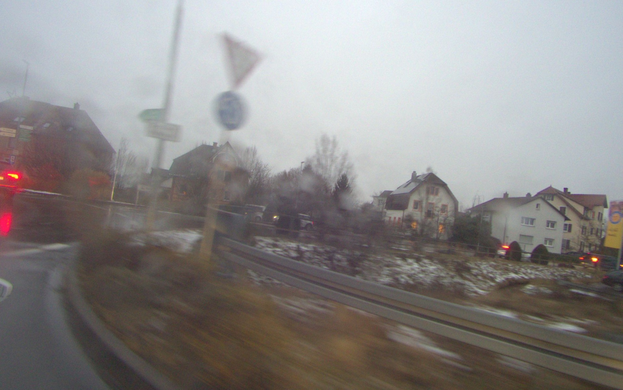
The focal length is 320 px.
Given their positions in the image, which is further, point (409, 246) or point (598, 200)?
point (598, 200)

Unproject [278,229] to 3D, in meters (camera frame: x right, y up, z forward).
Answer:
(-1.56, -1.10, 14.32)

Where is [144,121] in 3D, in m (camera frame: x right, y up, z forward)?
(-3.09, 1.45, 5.90)

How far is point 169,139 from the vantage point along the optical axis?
6.05m

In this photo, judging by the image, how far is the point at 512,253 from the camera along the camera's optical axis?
30128 millimetres

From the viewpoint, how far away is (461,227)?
4744cm

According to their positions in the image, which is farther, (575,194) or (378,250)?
(575,194)

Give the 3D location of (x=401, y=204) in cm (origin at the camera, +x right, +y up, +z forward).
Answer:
(1440, -13, 5215)

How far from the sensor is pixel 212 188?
3196cm

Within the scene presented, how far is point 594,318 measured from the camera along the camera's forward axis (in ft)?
25.0

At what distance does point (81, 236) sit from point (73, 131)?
30.8 metres

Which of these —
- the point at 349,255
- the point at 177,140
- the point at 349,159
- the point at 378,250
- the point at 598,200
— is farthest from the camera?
the point at 598,200

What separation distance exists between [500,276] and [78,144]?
36.6m

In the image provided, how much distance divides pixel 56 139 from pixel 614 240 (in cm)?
4887

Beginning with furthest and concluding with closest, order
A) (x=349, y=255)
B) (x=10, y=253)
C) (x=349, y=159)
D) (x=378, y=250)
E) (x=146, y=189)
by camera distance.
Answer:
(x=10, y=253) → (x=146, y=189) → (x=349, y=159) → (x=349, y=255) → (x=378, y=250)

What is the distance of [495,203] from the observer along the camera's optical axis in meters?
59.5

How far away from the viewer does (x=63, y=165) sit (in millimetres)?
27201

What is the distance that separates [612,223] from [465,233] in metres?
19.5

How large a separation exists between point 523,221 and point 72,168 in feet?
201

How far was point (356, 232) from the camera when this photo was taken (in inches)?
337

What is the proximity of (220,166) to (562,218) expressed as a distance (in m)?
55.5

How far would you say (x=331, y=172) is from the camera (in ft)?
59.3

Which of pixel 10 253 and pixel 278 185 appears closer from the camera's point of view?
pixel 10 253
